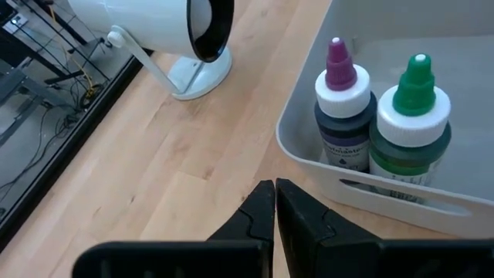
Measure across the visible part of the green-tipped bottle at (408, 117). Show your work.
Real size ~ 3.4 cm
Opposite edges: (378, 107), (451, 131)
Apparent size = sqrt((451 - 378)**2 + (131 - 107)**2) = 77 px
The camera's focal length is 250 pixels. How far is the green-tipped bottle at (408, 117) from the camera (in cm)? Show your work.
Distance = focal length * real size / apparent size = 250 * 3.4 / 77 = 11.0 cm
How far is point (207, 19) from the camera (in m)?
0.279
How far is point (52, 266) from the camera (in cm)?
27.5
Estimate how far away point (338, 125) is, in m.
0.134
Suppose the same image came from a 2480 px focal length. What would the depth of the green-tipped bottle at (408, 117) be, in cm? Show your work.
Distance = focal length * real size / apparent size = 2480 * 3.4 / 77 = 109.5 cm
